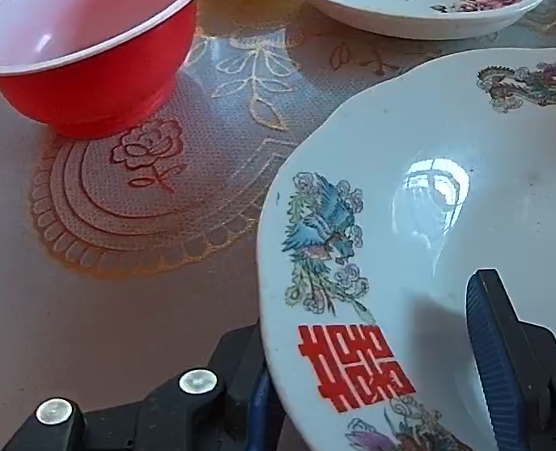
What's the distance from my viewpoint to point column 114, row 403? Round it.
It's roughly 0.14 meters from the lens.
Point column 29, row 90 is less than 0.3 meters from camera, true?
yes
